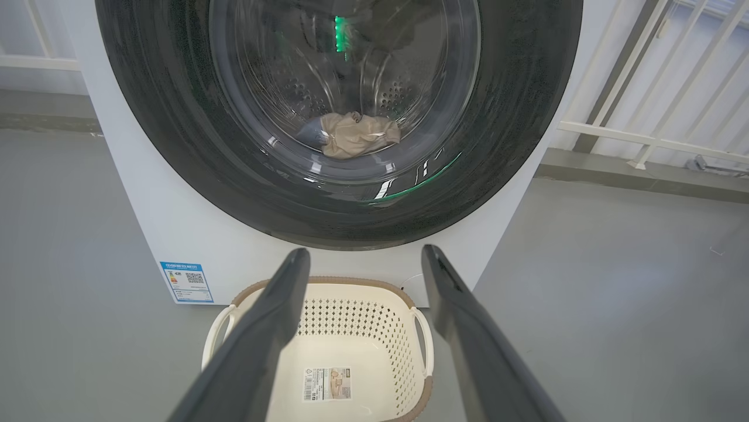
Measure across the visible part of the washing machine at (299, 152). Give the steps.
Real span ≈ 59.1 cm
Edge pixels: (111, 152), (542, 152)
Span in pixels = 542 - 111 = 431 px
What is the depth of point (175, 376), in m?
0.453
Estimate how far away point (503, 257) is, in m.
0.808
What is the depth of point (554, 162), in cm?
131.0
